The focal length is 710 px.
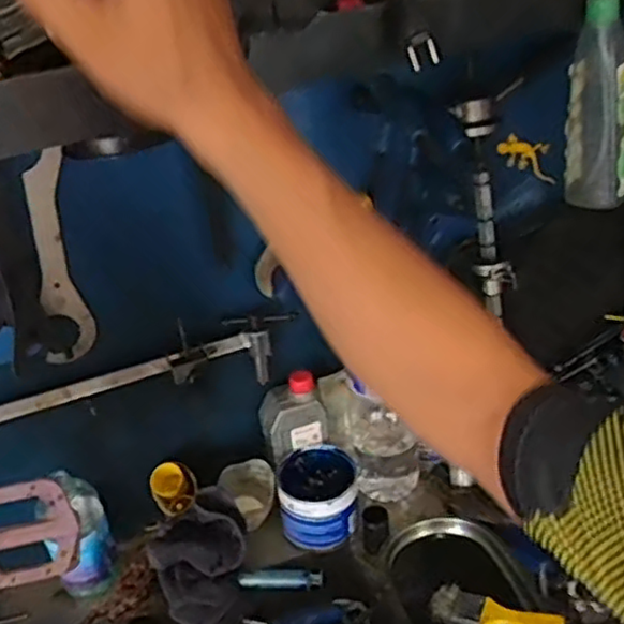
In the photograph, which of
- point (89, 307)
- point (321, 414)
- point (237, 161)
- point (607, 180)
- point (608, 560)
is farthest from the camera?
point (321, 414)

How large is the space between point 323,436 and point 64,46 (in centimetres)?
66.6

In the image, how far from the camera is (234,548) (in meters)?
0.827

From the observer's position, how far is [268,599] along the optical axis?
828 millimetres

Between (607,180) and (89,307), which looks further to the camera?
(89,307)

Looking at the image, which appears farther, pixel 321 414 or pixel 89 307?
pixel 321 414

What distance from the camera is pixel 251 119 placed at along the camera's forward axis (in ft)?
1.190

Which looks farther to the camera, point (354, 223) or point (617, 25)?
point (617, 25)

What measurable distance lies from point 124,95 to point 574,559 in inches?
12.34

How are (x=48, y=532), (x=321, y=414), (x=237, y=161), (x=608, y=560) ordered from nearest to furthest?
(x=608, y=560) → (x=237, y=161) → (x=48, y=532) → (x=321, y=414)

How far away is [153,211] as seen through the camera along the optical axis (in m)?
0.782

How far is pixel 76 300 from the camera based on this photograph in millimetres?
784

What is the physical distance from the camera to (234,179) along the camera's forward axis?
1.242 ft

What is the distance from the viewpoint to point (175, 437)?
3.088 ft

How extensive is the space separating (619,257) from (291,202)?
817 millimetres

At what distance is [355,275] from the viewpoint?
15.48 inches

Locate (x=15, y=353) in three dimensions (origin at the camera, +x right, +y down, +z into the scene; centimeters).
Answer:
(-31.7, 4.4, 76.1)

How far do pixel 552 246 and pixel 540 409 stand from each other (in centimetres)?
71.2

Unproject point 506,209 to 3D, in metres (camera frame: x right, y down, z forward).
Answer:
(0.272, -0.143, 1.001)

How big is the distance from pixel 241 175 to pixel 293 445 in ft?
1.989

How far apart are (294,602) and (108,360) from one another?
35.1cm

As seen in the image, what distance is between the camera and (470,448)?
426 millimetres

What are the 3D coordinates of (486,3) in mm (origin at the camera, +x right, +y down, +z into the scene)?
(161, -284, 660)
